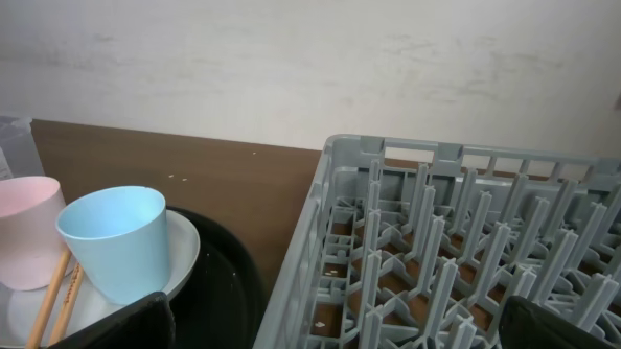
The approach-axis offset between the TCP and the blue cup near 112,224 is 19.1 centimetres.
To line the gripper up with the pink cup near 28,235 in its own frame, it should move 25.0 centimetres left and 8.0 centimetres down.
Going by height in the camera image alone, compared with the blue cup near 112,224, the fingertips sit lower.
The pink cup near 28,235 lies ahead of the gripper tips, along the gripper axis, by 16.1 centimetres.
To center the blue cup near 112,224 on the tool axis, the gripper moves 20.0 centimetres left and 8.6 centimetres down.
